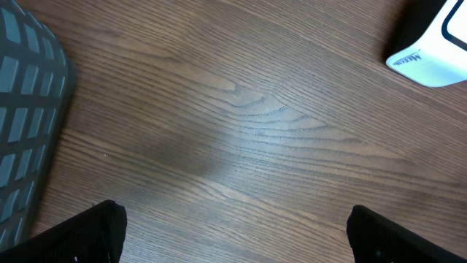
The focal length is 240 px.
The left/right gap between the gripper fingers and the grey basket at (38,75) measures 15.4 cm left.
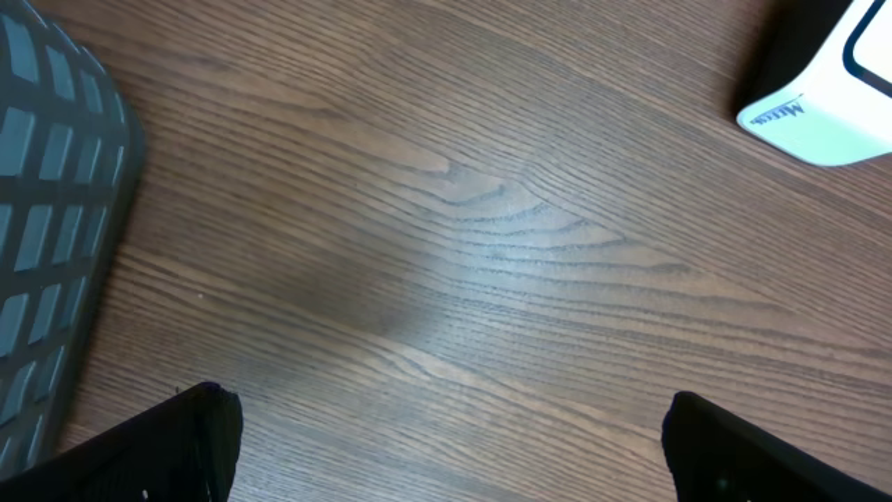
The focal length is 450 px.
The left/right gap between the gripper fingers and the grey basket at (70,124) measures 15.2 cm left.
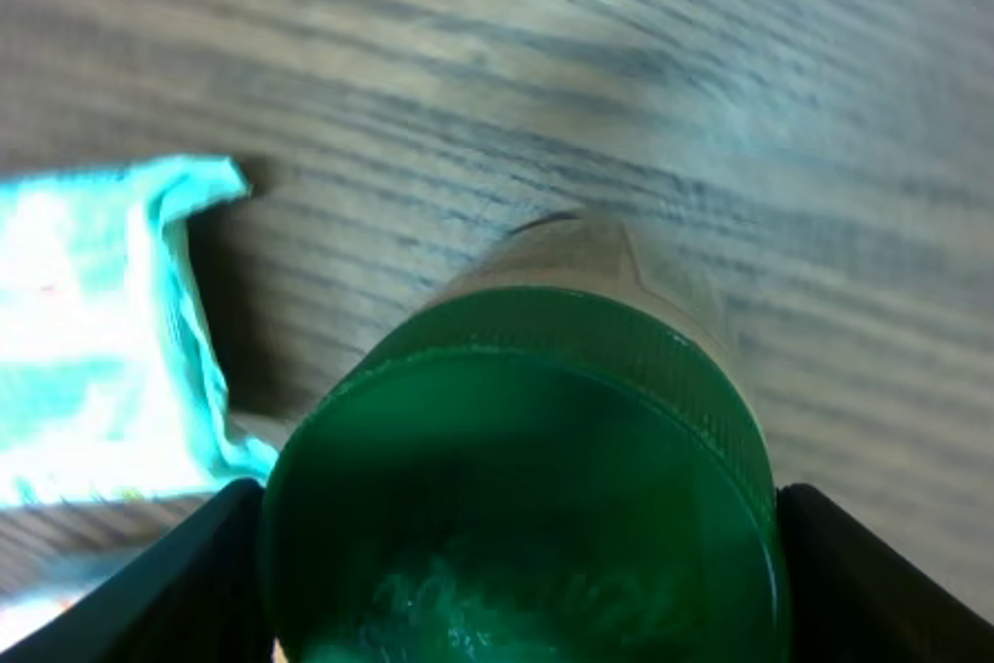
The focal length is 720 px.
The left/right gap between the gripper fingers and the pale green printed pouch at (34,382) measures 10.7 cm left.
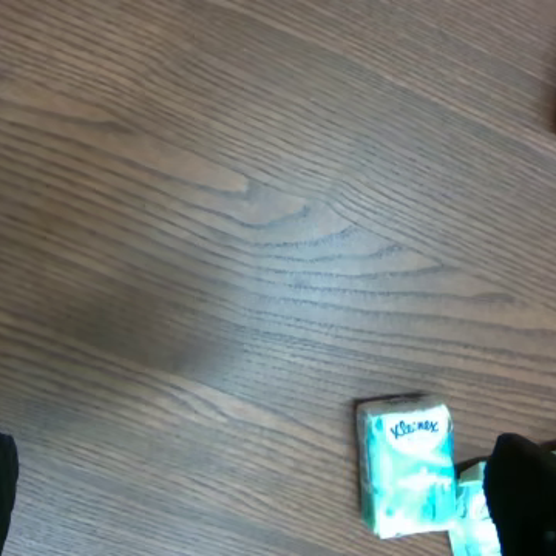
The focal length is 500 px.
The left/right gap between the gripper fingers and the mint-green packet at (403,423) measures 9.0 cm right.
